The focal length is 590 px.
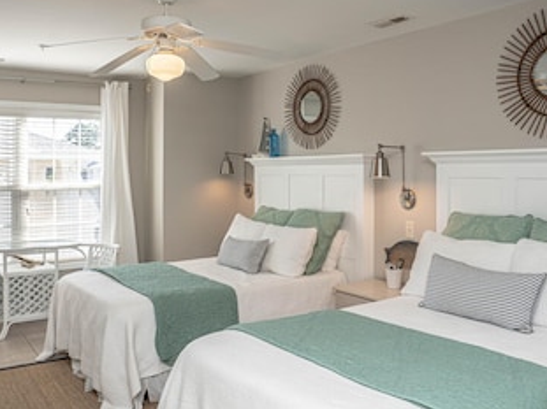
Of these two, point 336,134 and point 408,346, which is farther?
point 336,134

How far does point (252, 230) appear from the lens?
4712 mm

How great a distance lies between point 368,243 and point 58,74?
341 cm

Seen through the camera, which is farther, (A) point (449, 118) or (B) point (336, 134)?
(B) point (336, 134)

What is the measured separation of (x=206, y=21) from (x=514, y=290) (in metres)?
2.47

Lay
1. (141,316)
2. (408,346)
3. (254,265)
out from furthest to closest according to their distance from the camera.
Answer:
(254,265) → (141,316) → (408,346)

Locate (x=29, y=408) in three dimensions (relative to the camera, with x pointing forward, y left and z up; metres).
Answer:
(3.44, 1.46, -1.22)

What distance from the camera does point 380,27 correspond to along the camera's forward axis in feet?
13.2

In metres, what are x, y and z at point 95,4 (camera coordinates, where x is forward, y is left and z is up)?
(3.42, 1.02, 1.15)

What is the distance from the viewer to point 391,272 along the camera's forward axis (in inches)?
157

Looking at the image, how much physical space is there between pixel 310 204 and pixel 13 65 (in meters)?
2.97

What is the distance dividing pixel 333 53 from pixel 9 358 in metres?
3.46

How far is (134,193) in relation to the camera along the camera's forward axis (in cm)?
609

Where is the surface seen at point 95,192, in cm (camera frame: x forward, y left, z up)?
(602, 183, 12)

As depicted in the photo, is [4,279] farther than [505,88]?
Yes

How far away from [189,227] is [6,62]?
2.21 metres

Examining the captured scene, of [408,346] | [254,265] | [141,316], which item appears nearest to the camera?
[408,346]

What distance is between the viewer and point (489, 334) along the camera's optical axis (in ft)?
8.34

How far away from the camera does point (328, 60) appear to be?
4.87 meters

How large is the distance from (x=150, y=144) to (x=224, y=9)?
274 cm

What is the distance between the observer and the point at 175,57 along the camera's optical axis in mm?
3058

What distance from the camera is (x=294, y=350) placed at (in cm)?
229

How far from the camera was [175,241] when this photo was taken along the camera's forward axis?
5798 mm
